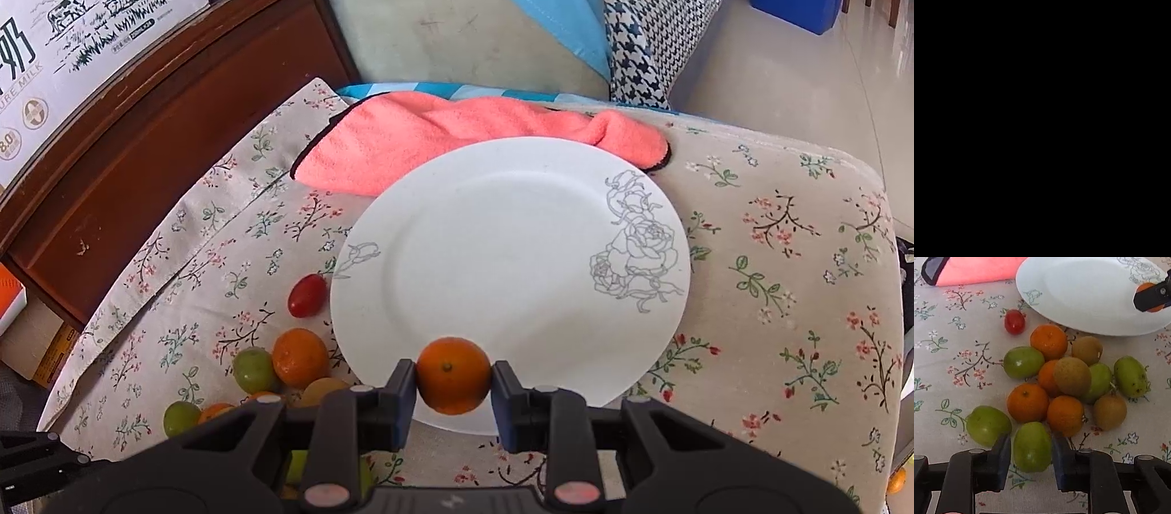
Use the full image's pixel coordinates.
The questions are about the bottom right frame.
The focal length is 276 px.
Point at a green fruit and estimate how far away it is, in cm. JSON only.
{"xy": [1032, 446], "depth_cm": 14.5}
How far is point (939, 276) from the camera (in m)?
0.319
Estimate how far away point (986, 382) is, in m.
0.241
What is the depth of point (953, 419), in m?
0.217
